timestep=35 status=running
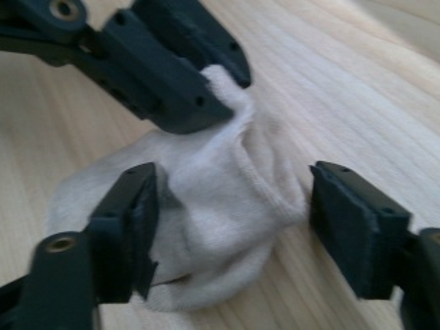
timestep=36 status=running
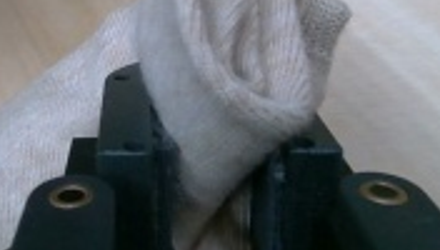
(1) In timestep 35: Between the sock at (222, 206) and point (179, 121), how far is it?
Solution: Roughly 2.7 cm
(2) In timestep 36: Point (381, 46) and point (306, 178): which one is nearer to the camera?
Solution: Point (306, 178)
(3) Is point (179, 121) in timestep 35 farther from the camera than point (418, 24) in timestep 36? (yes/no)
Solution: No
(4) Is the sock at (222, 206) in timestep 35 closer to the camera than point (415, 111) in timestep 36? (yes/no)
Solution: Yes
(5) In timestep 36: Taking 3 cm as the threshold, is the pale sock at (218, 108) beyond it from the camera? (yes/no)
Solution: Yes
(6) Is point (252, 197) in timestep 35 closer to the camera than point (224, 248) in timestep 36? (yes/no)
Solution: Yes
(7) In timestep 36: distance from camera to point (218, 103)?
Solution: Roughly 7.5 cm
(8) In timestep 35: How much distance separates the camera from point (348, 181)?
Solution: Roughly 7.6 cm
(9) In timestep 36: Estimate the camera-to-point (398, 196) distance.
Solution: Roughly 7.0 cm
